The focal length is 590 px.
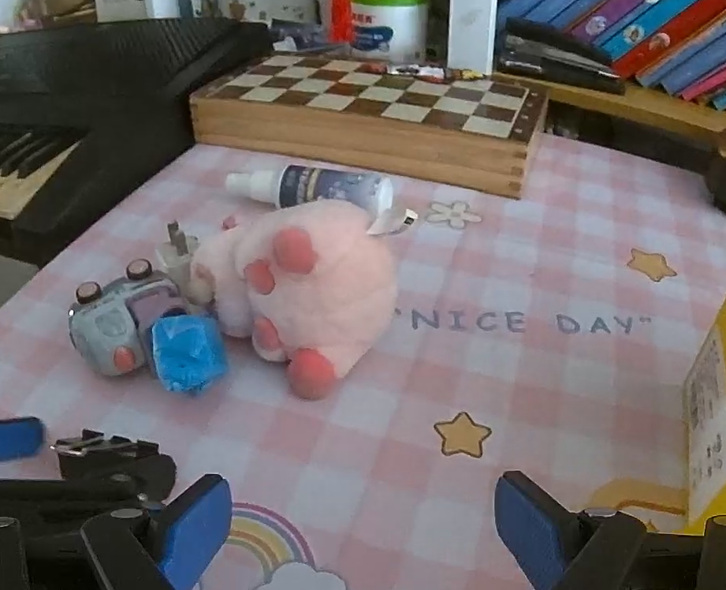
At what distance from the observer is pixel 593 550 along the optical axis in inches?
2.96

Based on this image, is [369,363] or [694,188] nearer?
[369,363]

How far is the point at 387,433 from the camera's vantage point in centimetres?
26.1

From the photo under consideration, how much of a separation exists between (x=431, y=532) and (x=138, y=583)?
17.7cm

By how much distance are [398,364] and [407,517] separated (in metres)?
0.09

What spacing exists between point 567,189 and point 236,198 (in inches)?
10.00

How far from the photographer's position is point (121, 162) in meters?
0.44

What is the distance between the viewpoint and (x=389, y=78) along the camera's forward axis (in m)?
0.49

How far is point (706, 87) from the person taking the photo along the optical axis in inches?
19.90

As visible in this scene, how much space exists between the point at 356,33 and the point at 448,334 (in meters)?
0.42

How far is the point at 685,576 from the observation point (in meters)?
0.07

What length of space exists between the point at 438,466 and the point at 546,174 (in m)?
0.30

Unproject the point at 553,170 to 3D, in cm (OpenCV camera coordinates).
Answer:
(15.7, -10.5, 46.3)

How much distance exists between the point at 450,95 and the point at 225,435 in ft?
1.10

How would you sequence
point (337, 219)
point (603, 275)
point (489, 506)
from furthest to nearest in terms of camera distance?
point (603, 275), point (337, 219), point (489, 506)

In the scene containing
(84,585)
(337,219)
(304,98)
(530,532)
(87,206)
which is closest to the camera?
(84,585)

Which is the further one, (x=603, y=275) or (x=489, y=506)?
(x=603, y=275)

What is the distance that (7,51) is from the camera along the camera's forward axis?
25.67 inches

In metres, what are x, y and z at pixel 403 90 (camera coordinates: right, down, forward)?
(0.033, -0.170, 0.468)

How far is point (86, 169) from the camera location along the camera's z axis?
1.401ft

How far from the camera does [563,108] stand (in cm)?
53.8

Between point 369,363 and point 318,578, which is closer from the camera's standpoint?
point 318,578

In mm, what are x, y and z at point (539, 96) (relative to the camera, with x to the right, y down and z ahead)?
(152, -174, 476)
